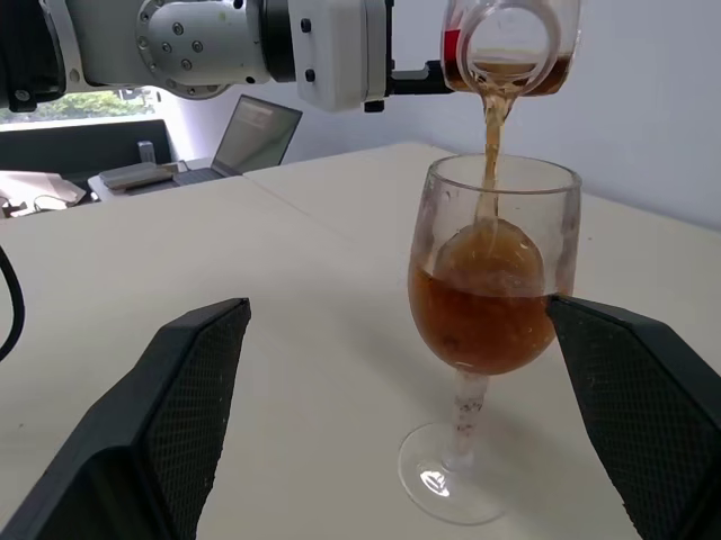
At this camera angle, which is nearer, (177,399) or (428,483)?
(177,399)

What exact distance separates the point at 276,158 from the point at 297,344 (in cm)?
73.6

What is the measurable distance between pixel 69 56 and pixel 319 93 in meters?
0.138

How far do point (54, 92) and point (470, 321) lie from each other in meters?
0.244

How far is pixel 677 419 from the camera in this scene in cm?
6.3

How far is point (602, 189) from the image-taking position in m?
0.642

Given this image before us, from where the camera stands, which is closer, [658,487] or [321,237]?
[658,487]

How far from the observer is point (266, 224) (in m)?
0.564

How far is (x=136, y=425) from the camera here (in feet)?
0.189

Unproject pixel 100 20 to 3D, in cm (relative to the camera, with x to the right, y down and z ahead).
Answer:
(-13.3, -13.2, 23.1)

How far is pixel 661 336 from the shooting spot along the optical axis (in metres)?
0.073

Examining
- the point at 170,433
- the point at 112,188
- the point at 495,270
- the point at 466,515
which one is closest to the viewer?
the point at 170,433

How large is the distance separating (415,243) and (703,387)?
13.8cm

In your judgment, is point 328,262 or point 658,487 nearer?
point 658,487

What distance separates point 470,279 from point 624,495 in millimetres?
105

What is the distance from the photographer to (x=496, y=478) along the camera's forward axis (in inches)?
9.67

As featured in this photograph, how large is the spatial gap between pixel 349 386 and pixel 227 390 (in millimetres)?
231

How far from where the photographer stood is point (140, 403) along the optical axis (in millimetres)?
61

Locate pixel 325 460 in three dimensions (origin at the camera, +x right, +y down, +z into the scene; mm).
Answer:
(-17, 110, 257)

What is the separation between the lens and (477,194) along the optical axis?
6.59 inches

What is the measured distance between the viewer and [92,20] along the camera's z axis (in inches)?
9.05

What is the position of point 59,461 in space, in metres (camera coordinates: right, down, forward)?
(-0.037, 0.024, 0.055)

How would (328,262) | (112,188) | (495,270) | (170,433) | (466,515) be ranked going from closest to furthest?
(170,433) < (495,270) < (466,515) < (328,262) < (112,188)
